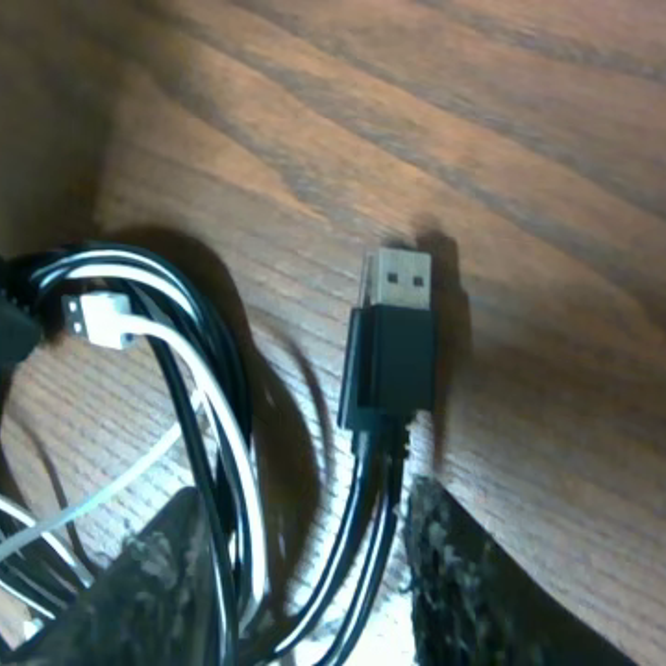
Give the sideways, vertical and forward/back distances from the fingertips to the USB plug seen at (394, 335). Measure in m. It's 0.021 metres right, 0.019 metres up and 0.041 metres forward.
